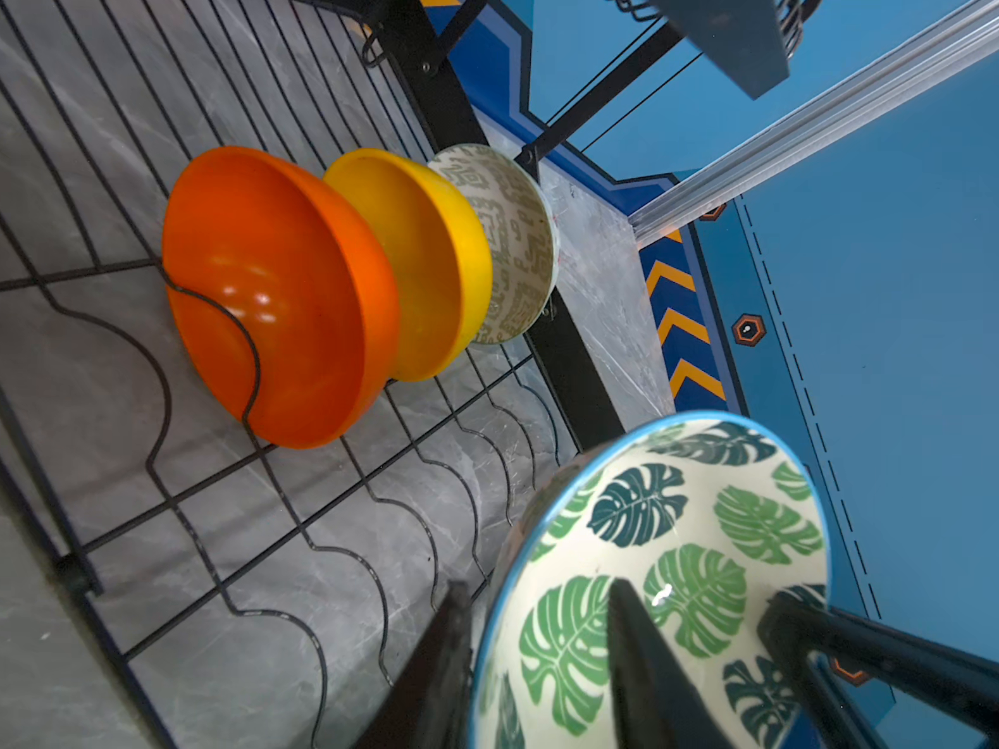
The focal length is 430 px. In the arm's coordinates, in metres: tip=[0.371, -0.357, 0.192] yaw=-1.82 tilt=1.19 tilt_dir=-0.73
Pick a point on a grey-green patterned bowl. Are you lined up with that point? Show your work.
Grey-green patterned bowl: at (686, 510)
Where the gripper would land if lowered straight down: (264, 606)
Error right in the picture ≈ 0.076 m
Error up in the picture ≈ 0.029 m
Picture right, in the arm's axes = (cos(yaw), sin(yaw)) = (cos(-1.82), sin(-1.82)) = (-0.247, -0.969)
Picture up, in the arm's axes = (-sin(yaw), cos(yaw)) = (0.969, -0.247)
Move = error right · picture right + error up · picture up = 0.076 · (-0.247, -0.969) + 0.029 · (0.969, -0.247) = (0.009, -0.081) m
Target = tip + move = (0.371, -0.357) + (0.009, -0.081) = (0.380, -0.438) m
Distance to move = √(0.009² + (-0.081)²) = 0.081 m
Lined up (within 0.02 m)? 0.081 ≥ 0.02, so no
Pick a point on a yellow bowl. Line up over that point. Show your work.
Yellow bowl: at (415, 209)
Where the gripper would land if lowered straight down: (264, 606)
Error right in the picture ≈ -0.013 m (as if seen from straight overhead; perspective puts the point's pixel right of the landing spot)
Error up in the picture ≈ 0.152 m
Picture right, in the arm's axes = (cos(yaw), sin(yaw)) = (cos(-1.82), sin(-1.82)) = (-0.247, -0.969)
Picture up, in the arm's axes = (-sin(yaw), cos(yaw)) = (0.969, -0.247)
Move = error right · picture right + error up · picture up = -0.013 · (-0.247, -0.969) + 0.152 · (0.969, -0.247) = (0.150, -0.025) m
Target = tip + move = (0.371, -0.357) + (0.150, -0.025) = (0.521, -0.382) m
Distance to move = √(0.150² + (-0.025)²) = 0.152 m
Lined up already (within 0.02 m)? 0.152 ≥ 0.02, so no
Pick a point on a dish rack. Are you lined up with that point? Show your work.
Dish rack: at (192, 529)
Where the gripper would land if lowered straight down: (264, 606)
Error right in the picture ≈ -0.036 m
Error up in the picture ≈ 0.027 m
Picture right, in the arm's axes = (cos(yaw), sin(yaw)) = (cos(-1.82), sin(-1.82)) = (-0.247, -0.969)
Picture up, in the arm's axes = (-sin(yaw), cos(yaw)) = (0.969, -0.247)
Move = error right · picture right + error up · picture up = -0.036 · (-0.247, -0.969) + 0.027 · (0.969, -0.247) = (0.035, 0.028) m
Target = tip + move = (0.371, -0.357) + (0.035, 0.028) = (0.406, -0.329) m
Distance to move = √(0.035² + 0.028²) = 0.045 m
Lined up (within 0.02 m)? 0.045 ≥ 0.02, so no
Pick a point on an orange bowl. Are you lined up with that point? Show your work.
Orange bowl: at (268, 244)
Where the gripper would land if lowered straight down: (264, 606)
Error right in the picture ≈ -0.055 m
Error up in the picture ≈ 0.126 m
Picture right, in the arm's axes = (cos(yaw), sin(yaw)) = (cos(-1.82), sin(-1.82)) = (-0.247, -0.969)
Picture up, in the arm's axes = (-sin(yaw), cos(yaw)) = (0.969, -0.247)
Move = error right · picture right + error up · picture up = -0.055 · (-0.247, -0.969) + 0.126 · (0.969, -0.247) = (0.136, 0.022) m
Target = tip + move = (0.371, -0.357) + (0.136, 0.022) = (0.507, -0.335) m
Distance to move = √(0.136² + 0.022²) = 0.138 m
Lined up (within 0.02 m)? 0.138 ≥ 0.02, so no
